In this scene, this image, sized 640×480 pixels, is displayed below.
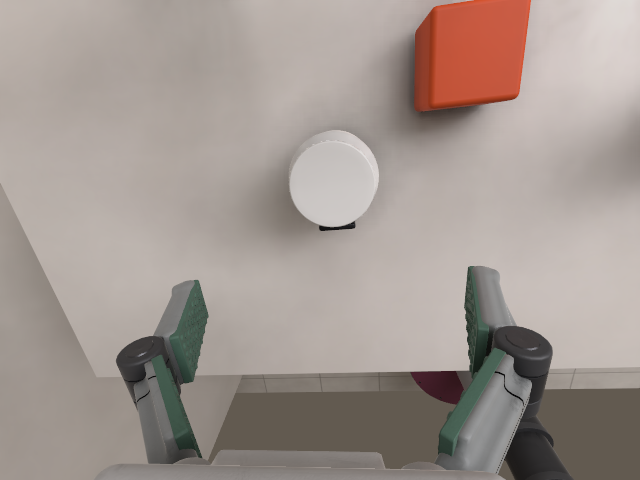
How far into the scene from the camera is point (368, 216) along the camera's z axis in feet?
0.93

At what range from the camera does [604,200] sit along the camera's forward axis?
26.2cm

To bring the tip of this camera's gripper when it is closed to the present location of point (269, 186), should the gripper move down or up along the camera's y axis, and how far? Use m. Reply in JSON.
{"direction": "up", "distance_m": 0.080}

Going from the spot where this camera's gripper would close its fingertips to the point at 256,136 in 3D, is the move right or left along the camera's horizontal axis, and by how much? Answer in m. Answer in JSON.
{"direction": "left", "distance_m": 0.063}

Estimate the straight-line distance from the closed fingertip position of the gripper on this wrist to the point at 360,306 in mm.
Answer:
178

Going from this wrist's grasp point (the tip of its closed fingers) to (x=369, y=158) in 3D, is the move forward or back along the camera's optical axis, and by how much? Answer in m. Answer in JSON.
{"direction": "forward", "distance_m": 0.042}

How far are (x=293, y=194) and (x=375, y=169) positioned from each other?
61 mm

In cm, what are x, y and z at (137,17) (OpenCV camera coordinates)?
(-15.0, -18.3, 23.9)

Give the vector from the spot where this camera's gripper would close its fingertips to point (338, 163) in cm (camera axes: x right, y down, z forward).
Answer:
(0.7, -7.6, 2.5)

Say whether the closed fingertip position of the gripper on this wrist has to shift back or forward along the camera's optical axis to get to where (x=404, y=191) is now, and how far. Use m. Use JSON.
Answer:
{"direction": "forward", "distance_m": 0.117}

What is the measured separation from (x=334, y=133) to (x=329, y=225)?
63 millimetres

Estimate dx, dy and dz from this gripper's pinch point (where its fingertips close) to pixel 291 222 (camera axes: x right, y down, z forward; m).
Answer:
(-0.033, -0.046, 0.137)

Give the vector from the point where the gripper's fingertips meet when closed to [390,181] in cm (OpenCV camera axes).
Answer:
(6.1, -8.3, 11.5)

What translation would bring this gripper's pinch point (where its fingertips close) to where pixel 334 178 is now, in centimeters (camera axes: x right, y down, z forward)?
(0.5, -6.7, 2.9)

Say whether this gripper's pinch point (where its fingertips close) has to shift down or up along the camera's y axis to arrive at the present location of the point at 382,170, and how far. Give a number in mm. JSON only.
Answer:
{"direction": "up", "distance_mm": 92}

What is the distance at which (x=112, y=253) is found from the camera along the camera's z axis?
323 millimetres

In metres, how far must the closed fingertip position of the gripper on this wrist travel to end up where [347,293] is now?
0.17

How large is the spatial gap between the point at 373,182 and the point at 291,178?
0.05m

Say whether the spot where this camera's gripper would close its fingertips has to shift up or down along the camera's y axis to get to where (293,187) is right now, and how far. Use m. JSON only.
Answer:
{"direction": "up", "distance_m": 0.062}

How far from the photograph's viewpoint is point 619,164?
251mm
